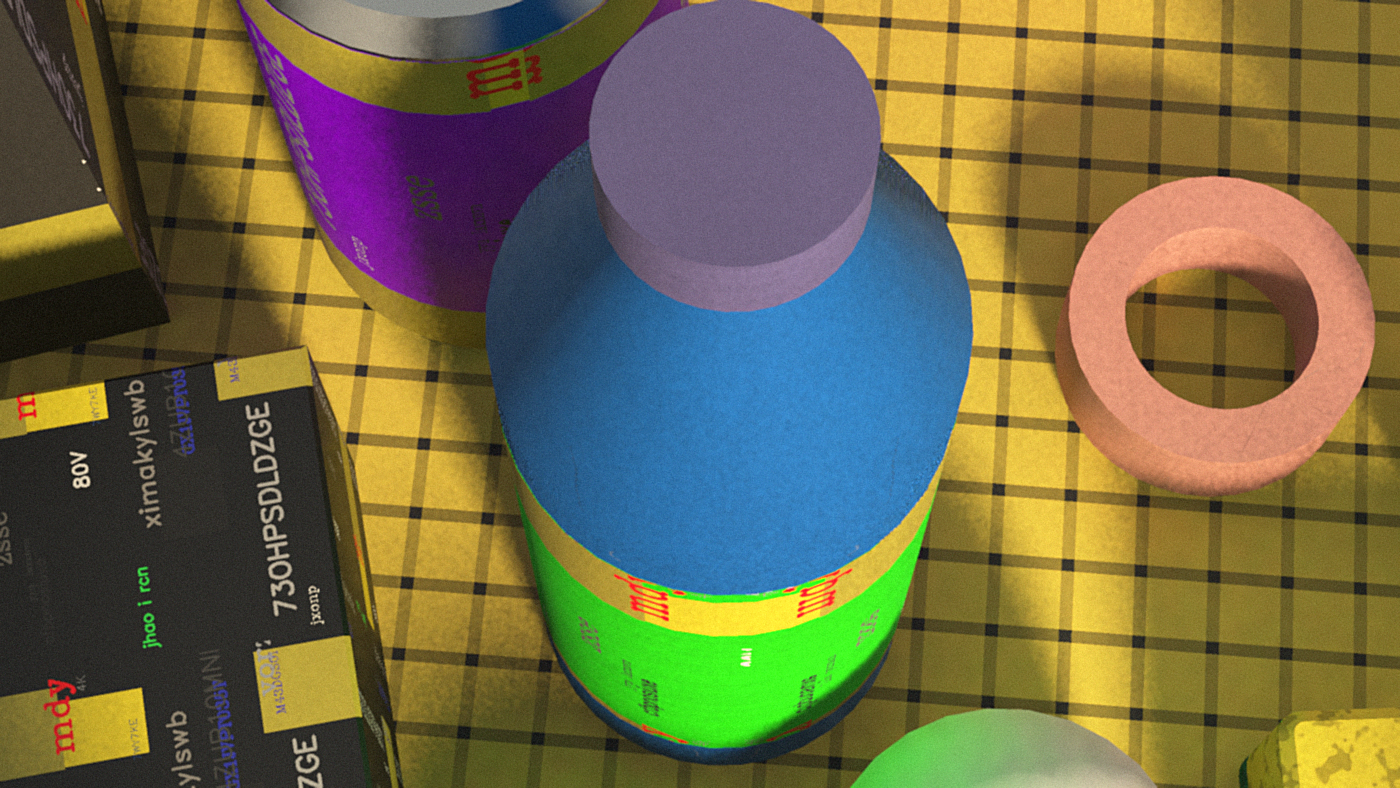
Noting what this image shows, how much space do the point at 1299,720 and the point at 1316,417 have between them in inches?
2.23

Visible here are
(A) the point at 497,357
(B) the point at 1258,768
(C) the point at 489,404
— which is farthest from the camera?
(C) the point at 489,404

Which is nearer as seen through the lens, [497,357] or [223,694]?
[497,357]

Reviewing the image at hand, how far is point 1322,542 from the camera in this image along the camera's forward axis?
463 mm

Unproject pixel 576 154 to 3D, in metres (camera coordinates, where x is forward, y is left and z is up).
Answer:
(0.337, 0.015, 0.029)

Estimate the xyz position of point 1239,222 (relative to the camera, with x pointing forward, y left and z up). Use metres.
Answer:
(0.461, -0.090, 0.029)

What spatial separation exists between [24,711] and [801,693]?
0.112 m

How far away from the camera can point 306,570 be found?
0.397m

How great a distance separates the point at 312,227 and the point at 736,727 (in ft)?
0.404

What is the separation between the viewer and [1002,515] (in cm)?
46.4

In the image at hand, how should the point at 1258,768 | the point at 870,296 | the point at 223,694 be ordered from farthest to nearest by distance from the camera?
1. the point at 1258,768
2. the point at 223,694
3. the point at 870,296

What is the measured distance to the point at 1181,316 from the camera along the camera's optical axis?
1.560 feet

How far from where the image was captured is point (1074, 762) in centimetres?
40.0

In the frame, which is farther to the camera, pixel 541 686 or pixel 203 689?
pixel 541 686

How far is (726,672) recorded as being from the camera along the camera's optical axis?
0.386 m

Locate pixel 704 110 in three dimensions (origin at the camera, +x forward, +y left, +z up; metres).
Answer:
(0.285, 0.000, 0.029)

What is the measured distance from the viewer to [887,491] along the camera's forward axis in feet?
1.079

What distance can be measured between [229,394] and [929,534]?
0.407ft

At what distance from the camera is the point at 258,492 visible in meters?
0.401

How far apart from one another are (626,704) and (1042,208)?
121mm

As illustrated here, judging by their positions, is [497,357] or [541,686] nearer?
[497,357]

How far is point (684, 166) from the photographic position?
0.283 m

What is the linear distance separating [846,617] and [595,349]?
0.080 metres
